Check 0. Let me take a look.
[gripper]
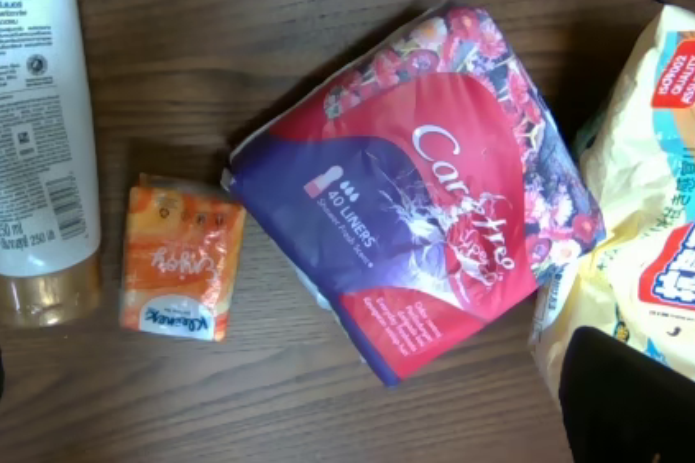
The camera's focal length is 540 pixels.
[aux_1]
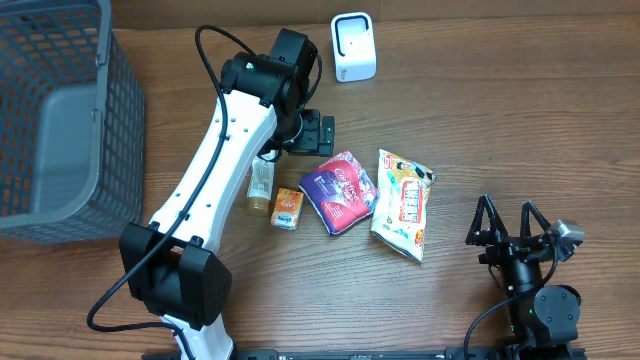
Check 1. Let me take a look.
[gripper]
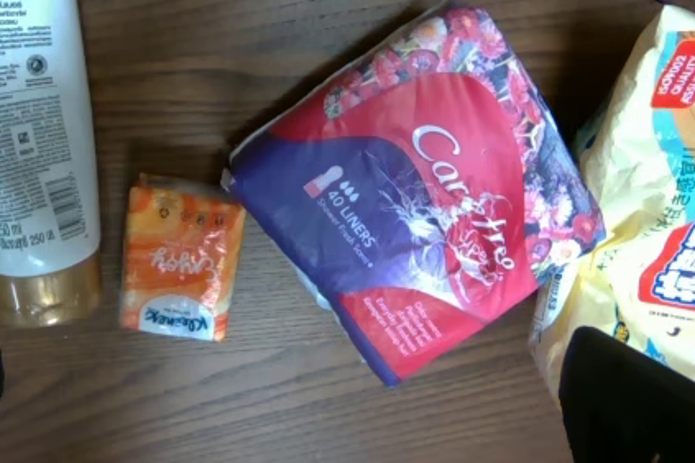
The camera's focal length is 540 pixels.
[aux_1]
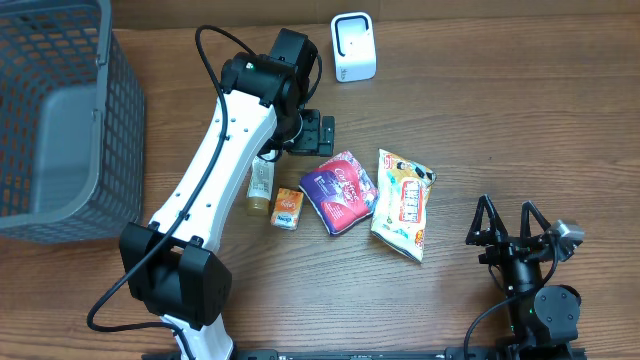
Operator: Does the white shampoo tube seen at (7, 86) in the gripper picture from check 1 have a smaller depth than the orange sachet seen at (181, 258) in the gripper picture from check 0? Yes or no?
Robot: yes
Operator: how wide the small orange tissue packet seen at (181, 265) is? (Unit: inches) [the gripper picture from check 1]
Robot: 2.1 inches
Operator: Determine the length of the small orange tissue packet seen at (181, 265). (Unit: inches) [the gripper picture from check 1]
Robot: 3.0 inches
